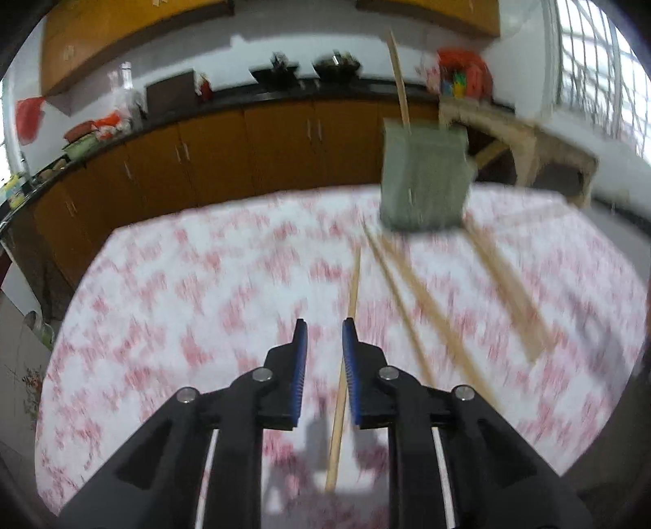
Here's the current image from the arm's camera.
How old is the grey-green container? Can't tell from the photo.
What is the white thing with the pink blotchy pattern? It is a cloth covering the table.
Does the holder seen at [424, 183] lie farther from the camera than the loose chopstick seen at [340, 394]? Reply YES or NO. YES
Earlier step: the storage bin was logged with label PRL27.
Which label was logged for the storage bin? PRL27
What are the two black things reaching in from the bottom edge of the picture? They are the jaws of the gripper.
